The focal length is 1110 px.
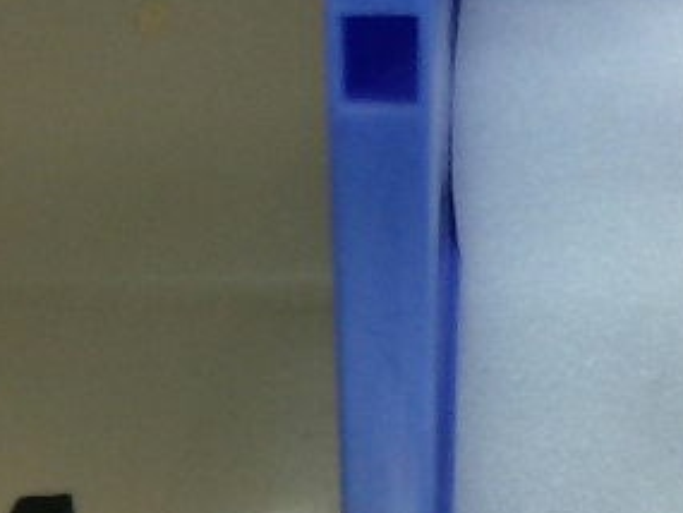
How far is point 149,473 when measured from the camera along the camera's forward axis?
0.32 meters

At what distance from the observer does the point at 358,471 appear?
0.14 metres

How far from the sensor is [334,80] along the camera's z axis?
0.384ft

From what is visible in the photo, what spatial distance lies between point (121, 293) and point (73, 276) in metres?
0.01

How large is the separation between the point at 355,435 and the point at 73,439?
0.653ft

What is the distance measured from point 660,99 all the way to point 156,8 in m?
0.12

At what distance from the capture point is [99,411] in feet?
1.03

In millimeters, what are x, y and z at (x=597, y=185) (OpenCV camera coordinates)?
(55, -15, 239)

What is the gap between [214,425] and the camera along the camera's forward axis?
31.0 cm

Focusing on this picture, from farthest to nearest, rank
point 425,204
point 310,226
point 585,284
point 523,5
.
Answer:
1. point 310,226
2. point 585,284
3. point 523,5
4. point 425,204

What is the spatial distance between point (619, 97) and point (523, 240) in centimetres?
3.8

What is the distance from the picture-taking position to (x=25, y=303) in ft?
0.98

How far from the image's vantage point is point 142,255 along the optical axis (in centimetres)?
28.9

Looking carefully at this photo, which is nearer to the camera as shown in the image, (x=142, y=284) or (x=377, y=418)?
(x=377, y=418)

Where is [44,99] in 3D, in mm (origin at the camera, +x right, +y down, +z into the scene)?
(-74, -39, 273)

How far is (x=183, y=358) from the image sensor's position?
0.991ft

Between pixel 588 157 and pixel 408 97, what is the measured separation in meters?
0.13

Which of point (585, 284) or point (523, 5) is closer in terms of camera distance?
point (523, 5)

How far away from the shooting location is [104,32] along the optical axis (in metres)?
0.26

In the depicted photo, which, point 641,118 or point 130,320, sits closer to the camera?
point 641,118

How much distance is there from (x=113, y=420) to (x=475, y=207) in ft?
0.42

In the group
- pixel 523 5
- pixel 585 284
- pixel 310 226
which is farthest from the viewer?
pixel 310 226

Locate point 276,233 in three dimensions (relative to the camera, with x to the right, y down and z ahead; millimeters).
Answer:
(-17, -6, 283)
